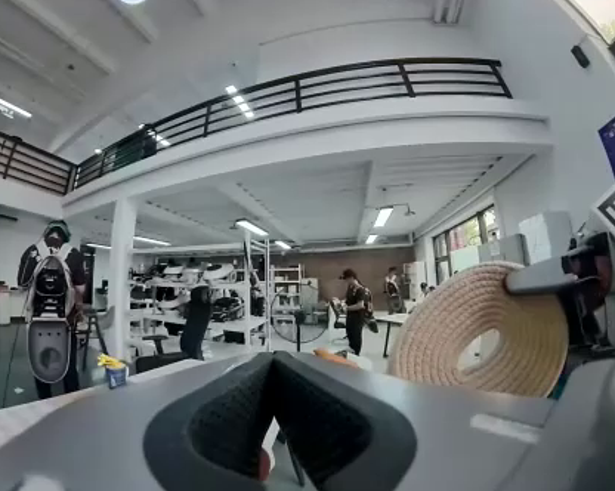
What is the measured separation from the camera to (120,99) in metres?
3.14

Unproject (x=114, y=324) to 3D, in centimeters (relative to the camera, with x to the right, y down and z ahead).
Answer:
(-252.5, 108.9, 222.3)

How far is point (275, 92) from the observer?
2.46 meters

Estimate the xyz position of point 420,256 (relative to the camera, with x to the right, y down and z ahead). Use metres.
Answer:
(3.076, 0.303, 5.865)

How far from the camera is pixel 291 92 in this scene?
2437 mm

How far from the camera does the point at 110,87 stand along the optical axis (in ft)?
10.86

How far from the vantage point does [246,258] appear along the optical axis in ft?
6.95

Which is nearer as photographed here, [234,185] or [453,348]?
[453,348]

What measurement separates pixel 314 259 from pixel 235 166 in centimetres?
435.7

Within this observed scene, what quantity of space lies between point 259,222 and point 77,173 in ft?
14.11

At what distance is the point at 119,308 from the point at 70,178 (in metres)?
3.48

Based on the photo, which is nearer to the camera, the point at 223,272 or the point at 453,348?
the point at 453,348

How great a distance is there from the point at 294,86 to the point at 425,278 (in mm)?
5448

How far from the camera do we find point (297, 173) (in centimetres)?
292.9

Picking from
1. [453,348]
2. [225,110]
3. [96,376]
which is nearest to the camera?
[453,348]

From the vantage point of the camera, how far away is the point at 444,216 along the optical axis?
4.61 meters

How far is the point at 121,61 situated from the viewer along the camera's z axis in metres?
3.13

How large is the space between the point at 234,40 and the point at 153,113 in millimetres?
3698

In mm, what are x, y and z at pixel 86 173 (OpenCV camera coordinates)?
(-4449, -1491, 3116)

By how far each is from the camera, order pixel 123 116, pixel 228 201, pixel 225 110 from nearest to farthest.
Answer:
pixel 225 110
pixel 228 201
pixel 123 116

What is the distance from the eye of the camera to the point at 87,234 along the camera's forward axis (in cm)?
424.8

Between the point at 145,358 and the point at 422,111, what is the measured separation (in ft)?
11.09

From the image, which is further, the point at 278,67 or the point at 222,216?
the point at 222,216
